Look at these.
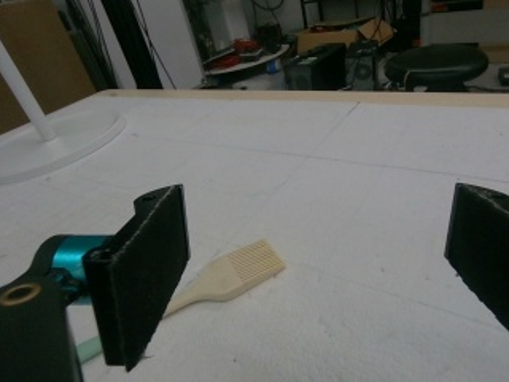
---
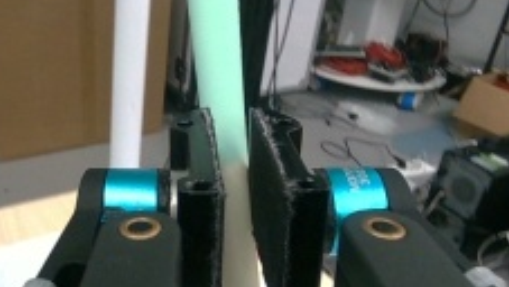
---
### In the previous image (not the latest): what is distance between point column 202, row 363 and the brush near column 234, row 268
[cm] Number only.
6.0

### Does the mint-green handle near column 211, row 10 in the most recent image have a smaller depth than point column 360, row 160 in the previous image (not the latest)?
yes

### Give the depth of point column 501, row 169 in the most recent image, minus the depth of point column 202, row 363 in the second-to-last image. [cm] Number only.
137.5

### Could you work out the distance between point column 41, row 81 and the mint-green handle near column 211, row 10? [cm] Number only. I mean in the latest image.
188.4

